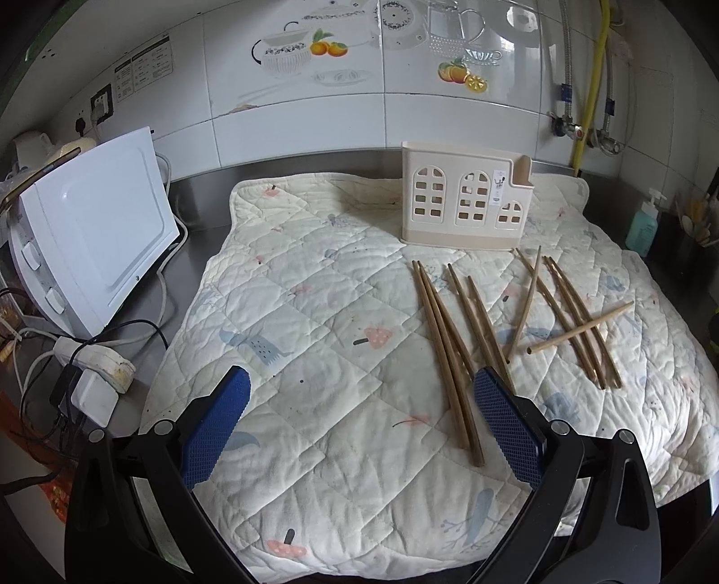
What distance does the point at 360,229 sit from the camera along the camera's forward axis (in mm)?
444

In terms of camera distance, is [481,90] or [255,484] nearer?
[255,484]

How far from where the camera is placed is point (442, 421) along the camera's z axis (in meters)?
0.196

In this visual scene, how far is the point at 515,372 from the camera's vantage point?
0.224 meters

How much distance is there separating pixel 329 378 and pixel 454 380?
109mm

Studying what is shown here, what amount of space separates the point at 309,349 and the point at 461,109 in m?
0.493

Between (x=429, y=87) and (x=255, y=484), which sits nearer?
(x=255, y=484)

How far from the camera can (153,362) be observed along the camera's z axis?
256mm

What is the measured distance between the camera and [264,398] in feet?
0.712

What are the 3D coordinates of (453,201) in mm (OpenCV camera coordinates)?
(124, -121, 349)

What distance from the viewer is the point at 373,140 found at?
0.463 m

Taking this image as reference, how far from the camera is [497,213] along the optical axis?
35.0cm

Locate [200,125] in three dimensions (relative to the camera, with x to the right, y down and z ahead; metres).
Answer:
(-0.322, -0.329, 0.407)

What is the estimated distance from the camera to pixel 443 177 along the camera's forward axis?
1.081 ft

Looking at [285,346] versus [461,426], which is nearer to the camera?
[461,426]

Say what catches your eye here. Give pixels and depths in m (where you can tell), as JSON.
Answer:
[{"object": "white appliance", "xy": [90, 237]}, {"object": "quilted mat", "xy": [315, 359], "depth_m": 0.249}, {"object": "cream utensil holder", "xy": [465, 201], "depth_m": 0.350}, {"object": "power strip", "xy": [93, 359]}]

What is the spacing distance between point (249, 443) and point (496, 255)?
1.258 feet

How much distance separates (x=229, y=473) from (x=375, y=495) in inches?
4.35
